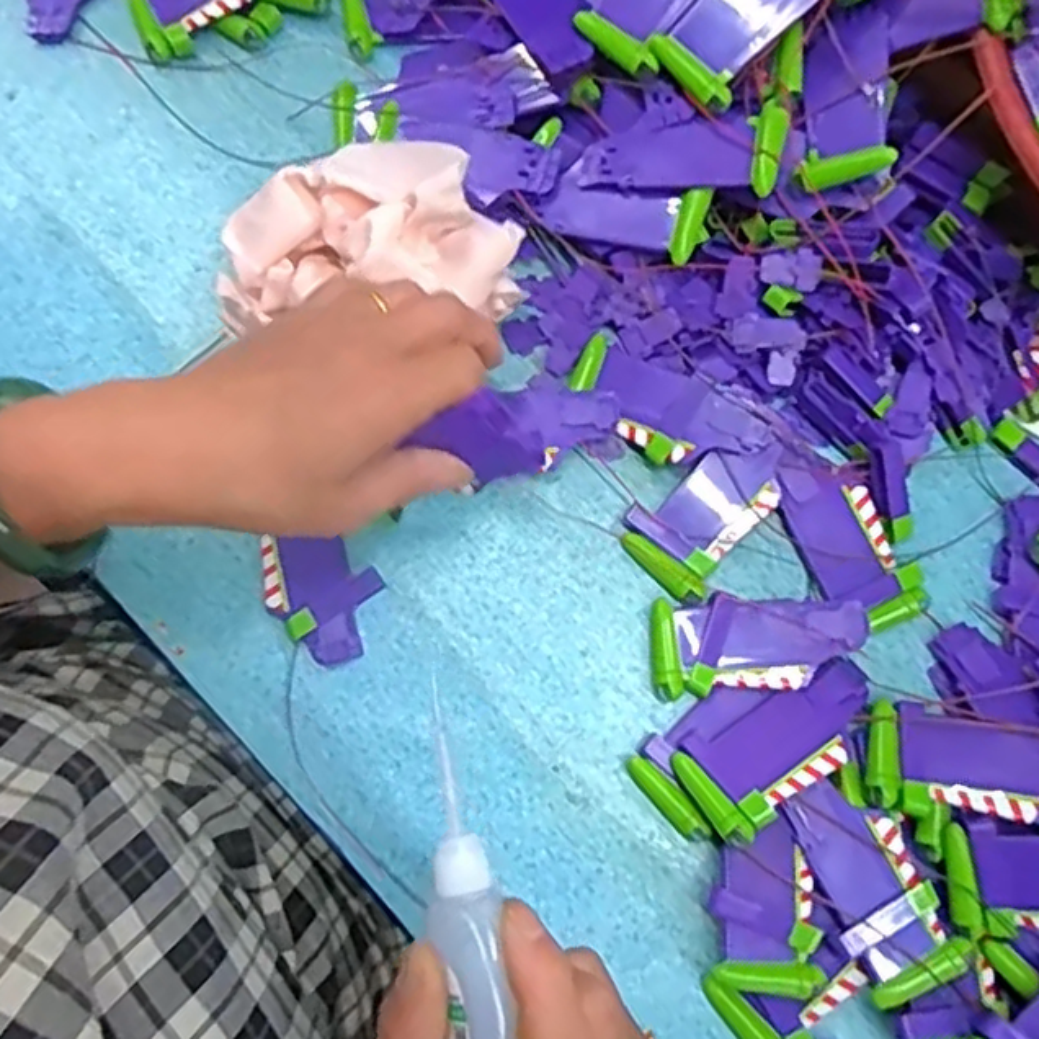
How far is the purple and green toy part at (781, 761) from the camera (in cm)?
38.4
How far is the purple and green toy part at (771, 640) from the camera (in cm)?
40.1
